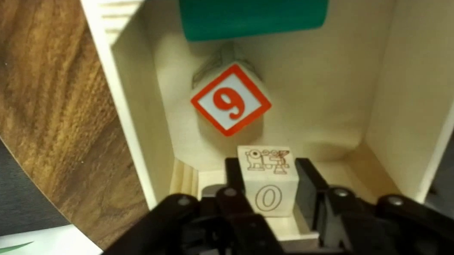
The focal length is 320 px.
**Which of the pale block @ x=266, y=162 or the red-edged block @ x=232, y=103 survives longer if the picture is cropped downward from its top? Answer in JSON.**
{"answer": "the pale block"}

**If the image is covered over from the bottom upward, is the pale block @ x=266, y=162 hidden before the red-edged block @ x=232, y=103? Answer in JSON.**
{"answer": "yes"}

